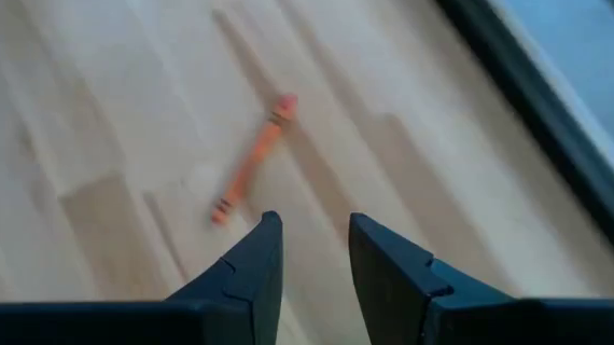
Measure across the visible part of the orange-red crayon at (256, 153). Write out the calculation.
Physical span ~ 9.3 cm
Edges: (214, 222), (294, 95)
Apparent span = sqrt((294 - 214)**2 + (222 - 95)**2) = 150 px
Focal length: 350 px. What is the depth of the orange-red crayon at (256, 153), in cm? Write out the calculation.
Depth = focal length * physical span / apparent span = 350 * 9.3 / 150 = 21.7 cm
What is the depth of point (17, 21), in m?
0.227
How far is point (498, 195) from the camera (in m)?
0.216
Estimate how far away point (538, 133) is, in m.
0.221
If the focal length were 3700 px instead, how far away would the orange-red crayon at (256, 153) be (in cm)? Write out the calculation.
Depth = focal length * physical span / apparent span = 3700 * 9.3 / 150 = 229.4 cm
